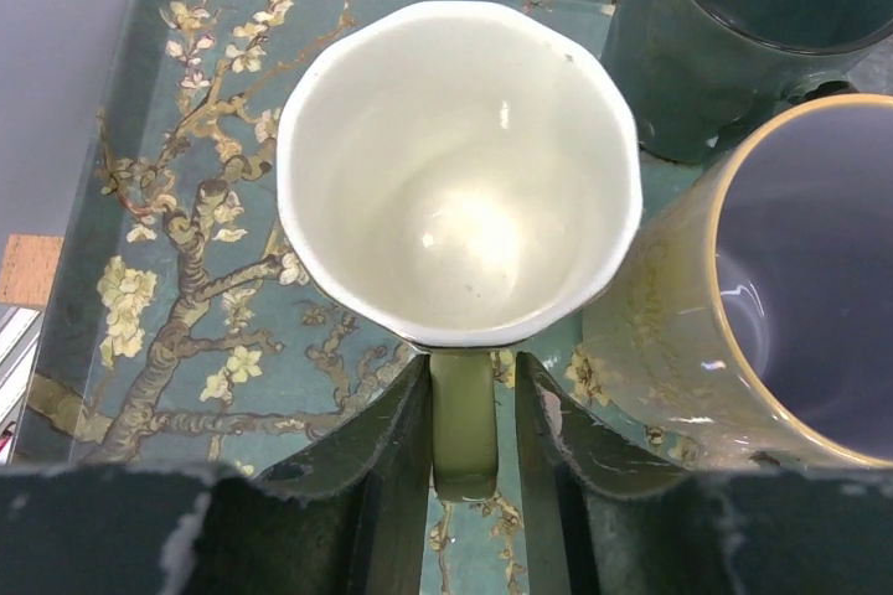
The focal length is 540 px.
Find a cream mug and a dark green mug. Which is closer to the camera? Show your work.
Cream mug: pixel (791, 322), depth ≈ 20.3 cm
Dark green mug: pixel (715, 62), depth ≈ 17.2 cm
Comparison: 17.2 < 20.3
Closer to the camera: dark green mug
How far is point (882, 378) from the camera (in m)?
0.152
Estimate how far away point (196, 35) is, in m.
0.252
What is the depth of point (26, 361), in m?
0.243
